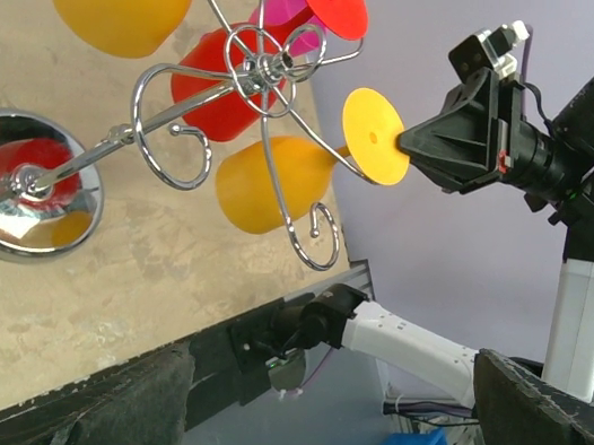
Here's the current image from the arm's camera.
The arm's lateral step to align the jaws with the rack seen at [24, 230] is 30.3 centimetres left.
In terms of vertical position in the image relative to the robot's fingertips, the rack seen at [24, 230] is further up.
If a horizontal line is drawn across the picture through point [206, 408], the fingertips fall above it.
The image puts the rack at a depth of 44.6 centimetres.
